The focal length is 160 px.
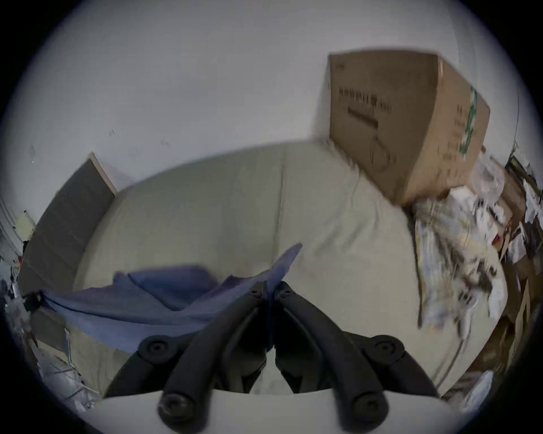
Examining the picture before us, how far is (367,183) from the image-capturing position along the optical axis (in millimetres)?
506

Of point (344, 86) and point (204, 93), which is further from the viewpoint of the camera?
point (204, 93)

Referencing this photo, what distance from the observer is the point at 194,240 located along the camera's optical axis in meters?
0.423

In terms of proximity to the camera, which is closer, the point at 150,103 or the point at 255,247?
the point at 255,247

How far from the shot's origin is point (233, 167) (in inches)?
26.51

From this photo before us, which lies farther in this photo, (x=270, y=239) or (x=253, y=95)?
(x=253, y=95)

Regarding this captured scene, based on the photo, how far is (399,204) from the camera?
41.6 centimetres

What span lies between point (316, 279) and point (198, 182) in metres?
0.590

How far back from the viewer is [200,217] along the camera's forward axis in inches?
19.08

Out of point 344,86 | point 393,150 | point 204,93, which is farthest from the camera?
point 204,93

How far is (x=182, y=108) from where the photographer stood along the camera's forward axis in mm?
597

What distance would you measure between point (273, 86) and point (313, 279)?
2.668 feet

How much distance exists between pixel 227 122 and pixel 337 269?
31.52 inches

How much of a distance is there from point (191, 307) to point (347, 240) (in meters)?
0.387

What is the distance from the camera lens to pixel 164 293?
304 millimetres

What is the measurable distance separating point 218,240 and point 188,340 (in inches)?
14.95

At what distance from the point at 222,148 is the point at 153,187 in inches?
16.98

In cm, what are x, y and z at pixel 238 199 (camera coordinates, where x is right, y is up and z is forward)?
(-10.9, 6.0, 52.0)

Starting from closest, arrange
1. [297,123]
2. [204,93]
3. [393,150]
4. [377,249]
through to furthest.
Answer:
[377,249], [393,150], [204,93], [297,123]

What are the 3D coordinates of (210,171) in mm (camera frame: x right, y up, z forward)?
(-277, 208, 680)

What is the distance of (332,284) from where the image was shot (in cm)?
30.2

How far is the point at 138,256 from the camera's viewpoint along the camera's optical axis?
1.319ft

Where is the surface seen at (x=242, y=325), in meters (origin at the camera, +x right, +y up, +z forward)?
(-0.013, -0.049, 0.062)
